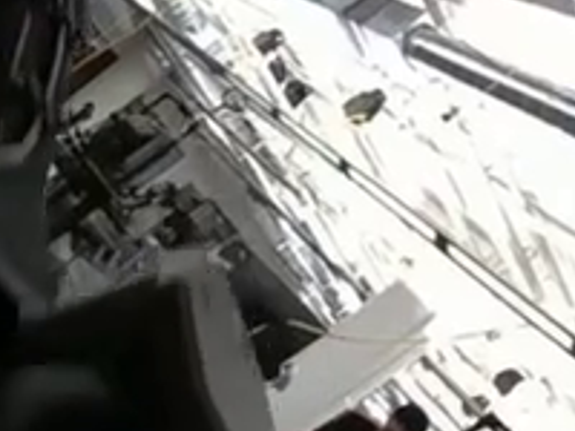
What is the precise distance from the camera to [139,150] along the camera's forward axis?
5394mm

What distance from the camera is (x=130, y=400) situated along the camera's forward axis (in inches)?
9.55

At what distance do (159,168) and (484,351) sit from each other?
2.052m

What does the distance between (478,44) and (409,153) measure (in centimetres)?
90.5

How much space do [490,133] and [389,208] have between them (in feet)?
2.587

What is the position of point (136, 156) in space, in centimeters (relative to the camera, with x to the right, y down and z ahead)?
(-87.4, -34.1, 538.3)

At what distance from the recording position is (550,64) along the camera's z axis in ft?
15.419

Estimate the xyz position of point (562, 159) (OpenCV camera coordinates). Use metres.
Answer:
(1.269, -0.248, 4.886)

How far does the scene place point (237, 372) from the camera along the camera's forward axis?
262 mm

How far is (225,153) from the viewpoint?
564.1cm

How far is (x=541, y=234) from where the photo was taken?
17.021 ft

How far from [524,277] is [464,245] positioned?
0.406 meters

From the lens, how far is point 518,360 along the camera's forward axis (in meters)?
5.258

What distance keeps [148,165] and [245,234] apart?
724 mm

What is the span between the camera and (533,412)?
521.1 centimetres

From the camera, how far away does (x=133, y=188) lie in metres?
5.359

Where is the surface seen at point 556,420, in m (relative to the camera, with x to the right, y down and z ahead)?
(1.387, 1.098, 5.226)
